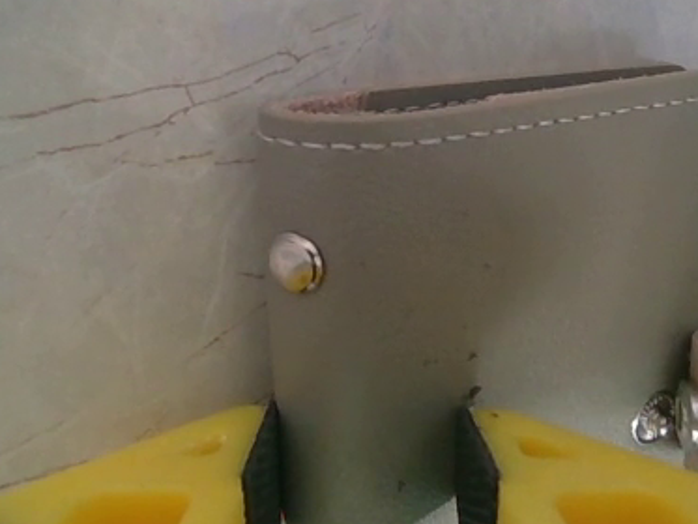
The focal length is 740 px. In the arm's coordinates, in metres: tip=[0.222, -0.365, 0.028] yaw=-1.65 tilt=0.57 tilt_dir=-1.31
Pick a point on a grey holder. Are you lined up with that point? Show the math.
Grey holder: at (526, 225)
Where the gripper would land: (371, 446)
Offset right in the image ≈ 0.017 m
Offset up in the image ≈ 0.028 m
Image right, in the arm's axes = (cos(yaw), sin(yaw)) = (cos(-1.65), sin(-1.65)) = (-0.079, -0.997)
Image up, in the arm's axes = (-sin(yaw), cos(yaw)) = (0.997, -0.079)
Move = offset right × image right + offset up × image up = 0.017 × (-0.079, -0.997) + 0.028 × (0.997, -0.079) = (0.027, -0.019) m
Target = tip + move = (0.222, -0.365) + (0.027, -0.019) = (0.249, -0.384) m
Distance to move = √(0.027² + (-0.019)²) = 0.033 m
Lined up (within 0.02 m)? 0.033 ≥ 0.02, so no
